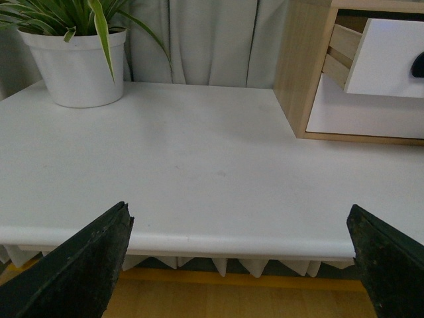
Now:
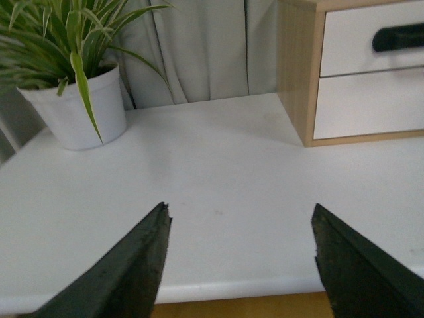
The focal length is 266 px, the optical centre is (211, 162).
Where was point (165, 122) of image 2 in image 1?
[162, 97]
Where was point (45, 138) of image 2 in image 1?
[35, 91]
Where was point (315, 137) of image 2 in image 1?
[307, 129]
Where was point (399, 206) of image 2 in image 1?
[376, 195]
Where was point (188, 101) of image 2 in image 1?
[187, 82]
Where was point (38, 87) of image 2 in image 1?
[42, 32]
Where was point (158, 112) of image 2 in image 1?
[155, 88]
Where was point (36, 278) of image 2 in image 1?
[18, 213]
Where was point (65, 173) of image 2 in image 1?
[55, 125]
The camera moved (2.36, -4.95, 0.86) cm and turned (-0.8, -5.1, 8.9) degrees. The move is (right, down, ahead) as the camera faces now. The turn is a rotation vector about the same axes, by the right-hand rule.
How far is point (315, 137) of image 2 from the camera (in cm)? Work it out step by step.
In image 1: (307, 129)
Lens distortion: small
Without the rotation = (307, 129) rotated by (0.8, 5.1, -8.9) degrees = (328, 107)
Disparity in y = 107 - 137 = -30 px
Pixels from centre = 107 - 162 = -55 px
Depth = (focal length * move down - pixels from centre * move ahead) / disparity = (266 * (-4.95) - (-55) * 0.86) / (-30) = (-1316.7 - (-47.3)) / (-30) = -1269.4 / (-30) = 42.3 cm
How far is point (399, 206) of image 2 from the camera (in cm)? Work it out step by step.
In image 1: (376, 195)
Lens distortion: small
Without the rotation = (376, 195) rotated by (0.8, 5.1, -8.9) degrees = (414, 164)
Disparity in y = 164 - 206 = -42 px
Pixels from centre = 164 - 162 = 2 px
Depth = (focal length * move down - pixels from centre * move ahead) / disparity = (266 * (-4.95) - 2 * 0.86) / (-42) = (-1316.7 - 1.72) / (-42) = -1318.42 / (-42) = 31.4 cm
